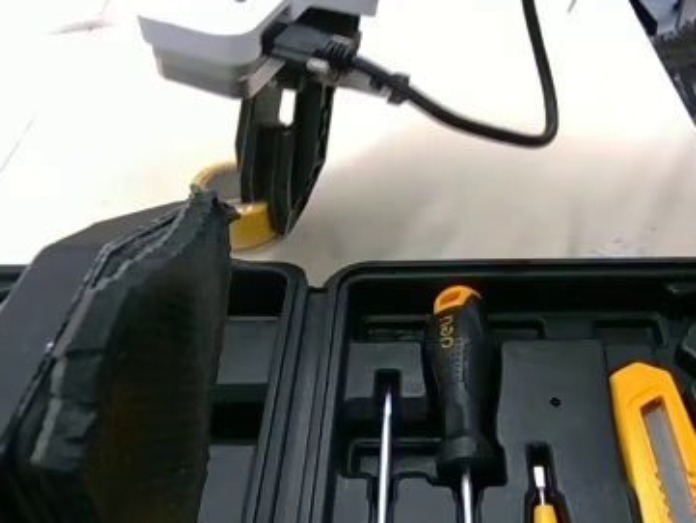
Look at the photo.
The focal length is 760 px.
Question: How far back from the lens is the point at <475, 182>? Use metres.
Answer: 0.436m.

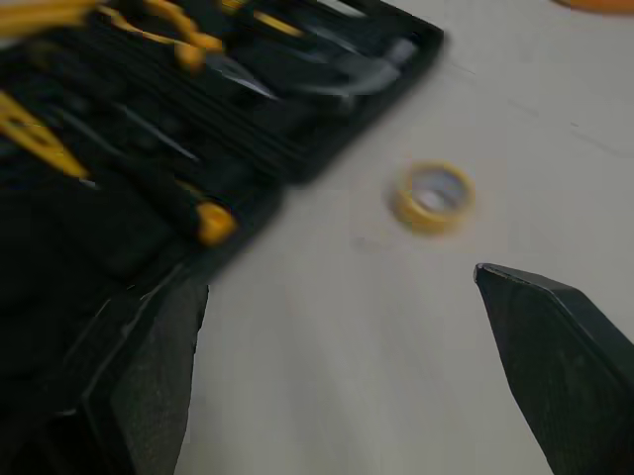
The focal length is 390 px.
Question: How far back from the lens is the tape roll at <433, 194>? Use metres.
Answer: 0.247m.

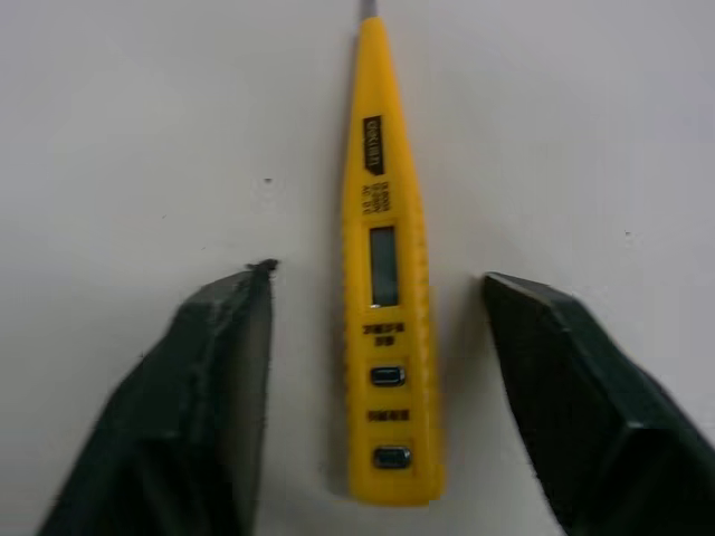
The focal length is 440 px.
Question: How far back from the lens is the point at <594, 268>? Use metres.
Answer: 0.093m.

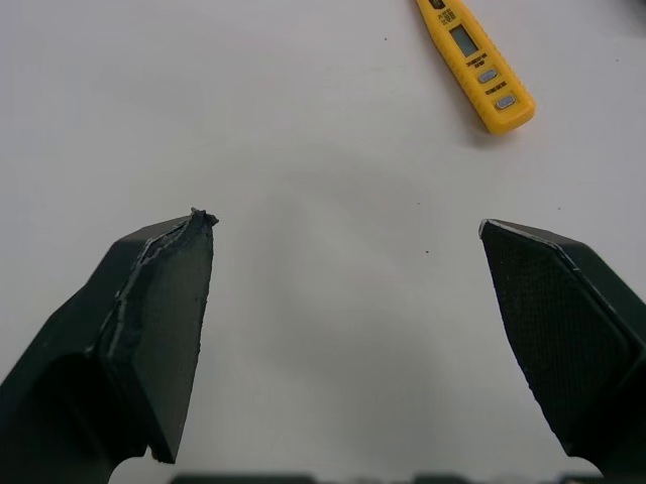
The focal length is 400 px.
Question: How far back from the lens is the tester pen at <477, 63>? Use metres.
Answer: 0.166m.

